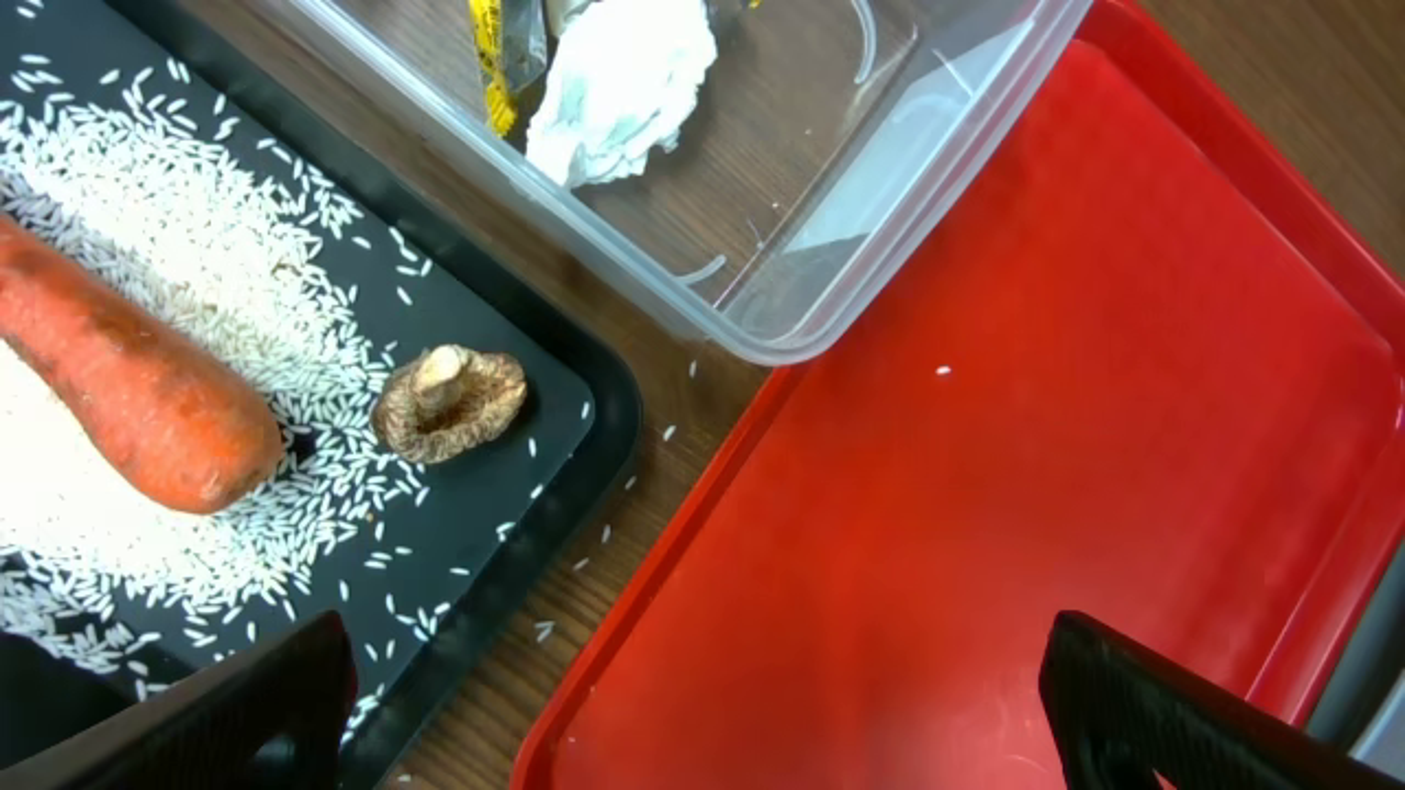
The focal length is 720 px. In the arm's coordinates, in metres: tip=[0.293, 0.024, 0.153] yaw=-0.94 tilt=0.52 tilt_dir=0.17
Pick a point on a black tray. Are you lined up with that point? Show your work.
Black tray: at (499, 314)
Where the gripper would land: (589, 495)
Error right in the image ≈ -0.032 m
Error up in the image ≈ 0.062 m
Image right, in the arm's axes = (cos(yaw), sin(yaw)) = (cos(-0.94), sin(-0.94)) = (0.590, -0.808)
Image up, in the arm's axes = (-sin(yaw), cos(yaw)) = (0.808, 0.590)
Move = error right × image right + error up × image up = -0.032 × (0.590, -0.808) + 0.062 × (0.808, 0.590) = (0.031, 0.062) m
Goal = tip + move = (0.293, 0.024) + (0.031, 0.062) = (0.324, 0.086) m
Length of the move = √(0.031² + 0.062²) = 0.069 m
Lined up (within 0.02 m)? 0.069 ≥ 0.02, so no
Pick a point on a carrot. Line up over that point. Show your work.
Carrot: at (167, 409)
Where the gripper would land: (589, 495)
Error right in the image ≈ -0.115 m
Error up in the image ≈ 0.029 m
Image right, in the arm's axes = (cos(yaw), sin(yaw)) = (cos(-0.94), sin(-0.94)) = (0.590, -0.808)
Image up, in the arm's axes = (-sin(yaw), cos(yaw)) = (0.808, 0.590)
Move = error right × image right + error up × image up = -0.115 × (0.590, -0.808) + 0.029 × (0.808, 0.590) = (-0.044, 0.110) m
Goal = tip + move = (0.293, 0.024) + (-0.044, 0.110) = (0.249, 0.134) m
Length of the move = √((-0.044)² + 0.110²) = 0.118 m
Already lined up (within 0.02 m)? 0.118 ≥ 0.02, so no
